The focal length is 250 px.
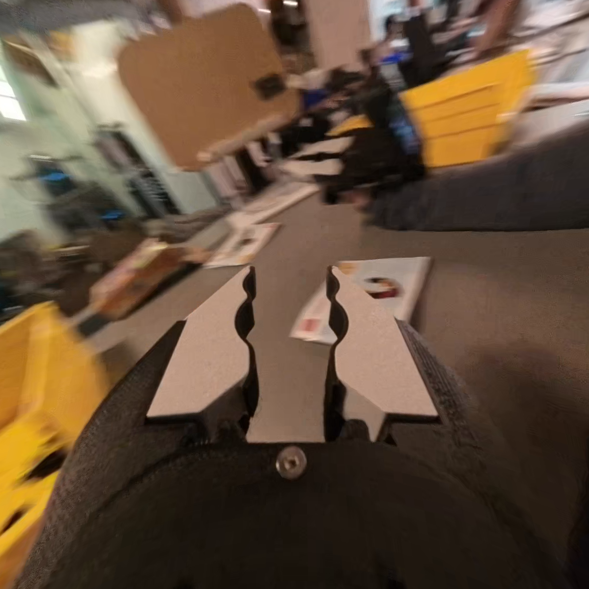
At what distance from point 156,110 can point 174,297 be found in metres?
0.368

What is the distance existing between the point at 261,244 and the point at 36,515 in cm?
40.5

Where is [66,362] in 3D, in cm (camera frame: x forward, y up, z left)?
(26.2, -7.2, 24.2)

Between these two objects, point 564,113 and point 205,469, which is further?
point 564,113

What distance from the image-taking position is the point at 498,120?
0.350 meters

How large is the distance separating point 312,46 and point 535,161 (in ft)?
21.903

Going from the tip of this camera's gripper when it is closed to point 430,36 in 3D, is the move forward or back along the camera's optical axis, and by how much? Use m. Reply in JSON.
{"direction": "forward", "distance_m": 1.679}

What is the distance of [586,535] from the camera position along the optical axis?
0.357ft

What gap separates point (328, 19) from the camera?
478.6 cm

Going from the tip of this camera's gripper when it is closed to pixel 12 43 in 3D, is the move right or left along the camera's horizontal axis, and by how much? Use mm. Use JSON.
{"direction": "left", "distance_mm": 3448}

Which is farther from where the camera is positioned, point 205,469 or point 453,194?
point 453,194

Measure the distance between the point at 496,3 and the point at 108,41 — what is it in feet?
13.975

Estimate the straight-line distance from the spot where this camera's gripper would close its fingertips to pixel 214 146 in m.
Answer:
0.505

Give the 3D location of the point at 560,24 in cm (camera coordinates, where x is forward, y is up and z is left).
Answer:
(111.2, 121.4, -119.5)

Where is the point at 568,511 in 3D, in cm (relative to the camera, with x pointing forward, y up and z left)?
(11.5, -10.1, -12.8)

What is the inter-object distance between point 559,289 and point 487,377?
0.333 feet

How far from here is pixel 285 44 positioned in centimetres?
429.0

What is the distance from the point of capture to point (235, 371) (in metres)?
0.074

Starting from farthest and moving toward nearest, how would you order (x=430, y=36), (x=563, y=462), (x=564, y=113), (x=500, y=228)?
(x=430, y=36)
(x=564, y=113)
(x=500, y=228)
(x=563, y=462)

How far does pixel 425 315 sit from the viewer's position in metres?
0.222

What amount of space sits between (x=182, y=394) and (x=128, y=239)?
118.72 inches

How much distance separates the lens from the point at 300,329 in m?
0.265

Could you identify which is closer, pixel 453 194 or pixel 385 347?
pixel 385 347

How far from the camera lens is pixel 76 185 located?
4.616 metres

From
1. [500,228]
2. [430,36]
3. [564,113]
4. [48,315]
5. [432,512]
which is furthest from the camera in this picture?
[430,36]

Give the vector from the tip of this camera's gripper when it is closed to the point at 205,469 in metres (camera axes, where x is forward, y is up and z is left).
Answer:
(-0.103, -0.050, 0.018)

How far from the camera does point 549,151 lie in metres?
0.216
